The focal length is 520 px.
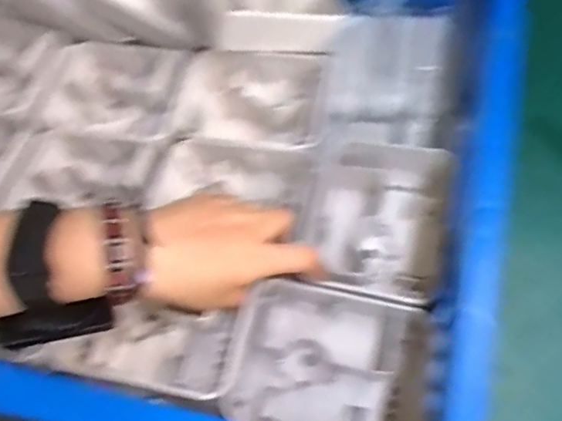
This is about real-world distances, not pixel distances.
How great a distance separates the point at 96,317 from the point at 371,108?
306 mm

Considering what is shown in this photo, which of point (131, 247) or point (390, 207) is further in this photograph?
point (390, 207)

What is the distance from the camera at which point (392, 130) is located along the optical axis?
465 mm

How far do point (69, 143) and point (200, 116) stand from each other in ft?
0.380

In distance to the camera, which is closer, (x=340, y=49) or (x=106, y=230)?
(x=106, y=230)

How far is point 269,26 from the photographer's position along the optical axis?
445mm

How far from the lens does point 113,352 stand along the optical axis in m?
0.383

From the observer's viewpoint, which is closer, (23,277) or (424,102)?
(23,277)

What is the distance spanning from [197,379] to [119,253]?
13.8cm

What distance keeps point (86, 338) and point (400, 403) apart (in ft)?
0.753

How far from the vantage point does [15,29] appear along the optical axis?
0.545 meters

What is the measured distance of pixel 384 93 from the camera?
48.6 cm

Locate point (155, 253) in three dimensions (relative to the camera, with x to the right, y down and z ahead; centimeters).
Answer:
(-6.9, 2.4, 29.1)

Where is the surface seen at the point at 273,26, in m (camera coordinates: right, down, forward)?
(-0.006, -0.158, 0.446)

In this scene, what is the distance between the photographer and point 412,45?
496 millimetres

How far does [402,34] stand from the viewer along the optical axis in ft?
1.652

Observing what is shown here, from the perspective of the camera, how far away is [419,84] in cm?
48.3

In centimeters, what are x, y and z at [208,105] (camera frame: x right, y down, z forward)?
(-6.5, -9.4, 46.8)

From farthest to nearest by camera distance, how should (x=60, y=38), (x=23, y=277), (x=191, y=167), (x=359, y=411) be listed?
1. (x=60, y=38)
2. (x=191, y=167)
3. (x=359, y=411)
4. (x=23, y=277)

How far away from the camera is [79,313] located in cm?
31.5

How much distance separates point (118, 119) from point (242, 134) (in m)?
0.127

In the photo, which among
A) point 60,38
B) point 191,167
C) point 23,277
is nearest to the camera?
point 23,277

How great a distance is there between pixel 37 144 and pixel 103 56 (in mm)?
109
